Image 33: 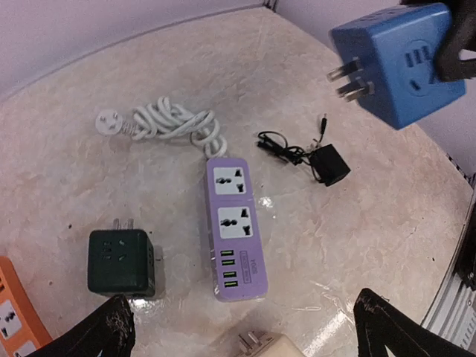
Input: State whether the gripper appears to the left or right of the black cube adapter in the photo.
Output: left
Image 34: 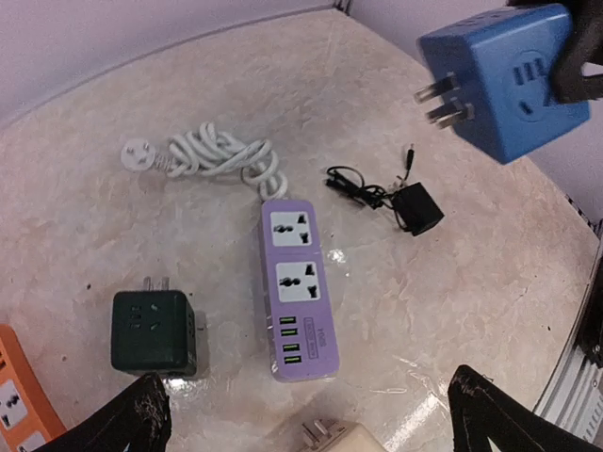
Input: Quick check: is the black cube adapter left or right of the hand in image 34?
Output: right
